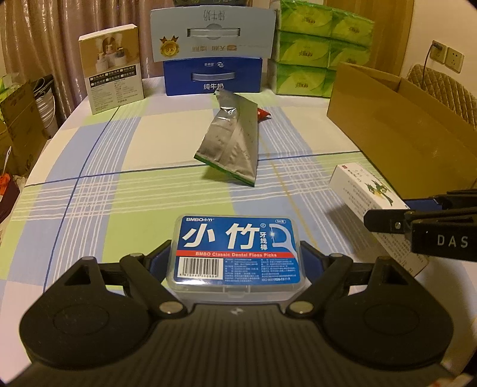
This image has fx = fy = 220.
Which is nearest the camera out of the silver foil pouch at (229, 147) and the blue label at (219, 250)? The blue label is closest.
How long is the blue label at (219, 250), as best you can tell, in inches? 2.9 in or so.
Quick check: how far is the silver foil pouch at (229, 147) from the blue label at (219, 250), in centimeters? roughly 17.6 cm
